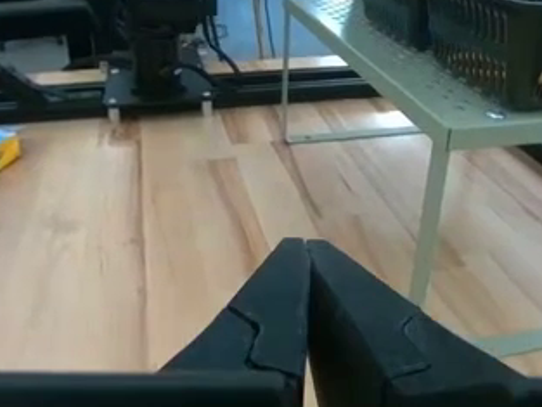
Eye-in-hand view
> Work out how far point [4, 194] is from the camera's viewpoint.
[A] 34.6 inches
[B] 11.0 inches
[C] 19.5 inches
C
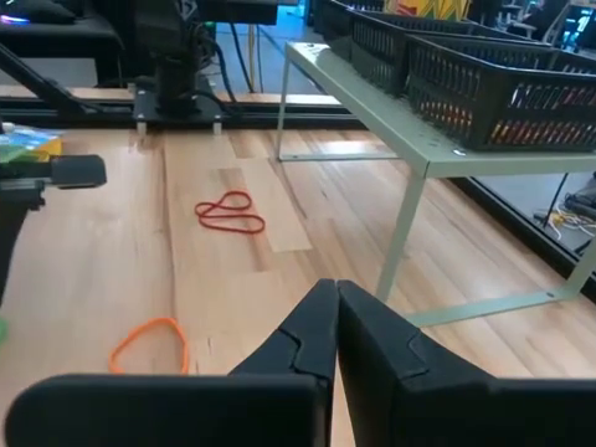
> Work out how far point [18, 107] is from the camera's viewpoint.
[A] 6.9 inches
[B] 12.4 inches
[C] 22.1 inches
C
